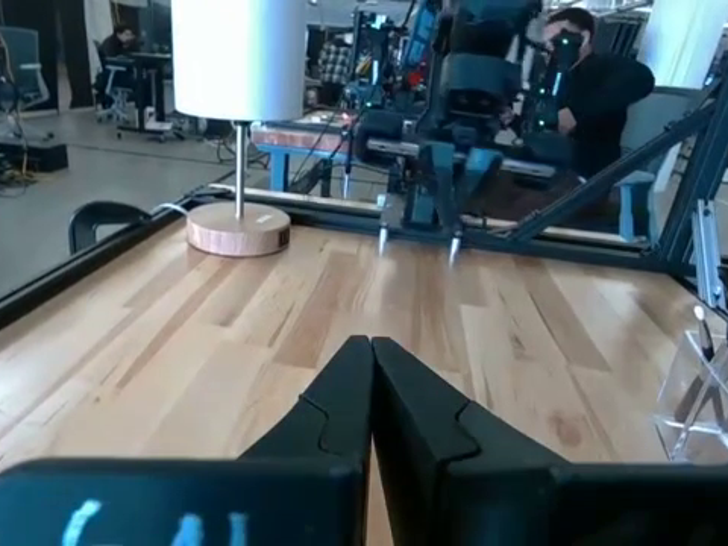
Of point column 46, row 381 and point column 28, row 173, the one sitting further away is point column 28, row 173.
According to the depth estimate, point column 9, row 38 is 336.3 cm from the camera.
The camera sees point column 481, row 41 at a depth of 43.5 cm.
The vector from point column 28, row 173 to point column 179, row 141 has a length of 125.6 cm.
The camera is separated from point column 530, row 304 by 58.6 cm.
